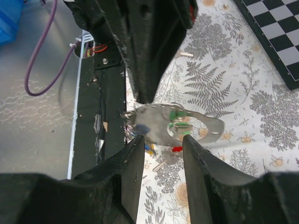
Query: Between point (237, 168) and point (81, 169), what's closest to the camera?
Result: Point (237, 168).
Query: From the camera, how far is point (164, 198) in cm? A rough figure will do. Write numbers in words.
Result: Thirty-five centimetres.
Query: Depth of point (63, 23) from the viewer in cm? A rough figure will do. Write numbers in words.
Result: Sixty-five centimetres.
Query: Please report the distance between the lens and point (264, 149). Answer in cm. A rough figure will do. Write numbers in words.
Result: Thirty-four centimetres.
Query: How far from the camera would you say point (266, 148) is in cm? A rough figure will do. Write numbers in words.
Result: Thirty-four centimetres.
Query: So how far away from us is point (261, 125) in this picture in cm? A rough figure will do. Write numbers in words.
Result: Thirty-five centimetres.
